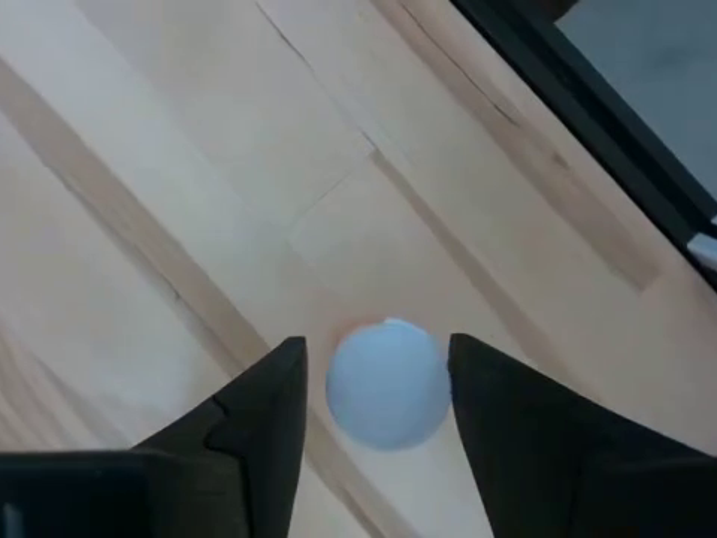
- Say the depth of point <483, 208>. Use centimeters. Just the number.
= 16.6
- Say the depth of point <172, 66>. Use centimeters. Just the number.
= 16.2
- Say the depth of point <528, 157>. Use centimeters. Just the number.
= 16.8
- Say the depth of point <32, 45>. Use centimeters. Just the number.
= 15.9
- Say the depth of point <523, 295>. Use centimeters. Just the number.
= 16.5
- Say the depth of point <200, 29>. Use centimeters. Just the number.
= 16.3
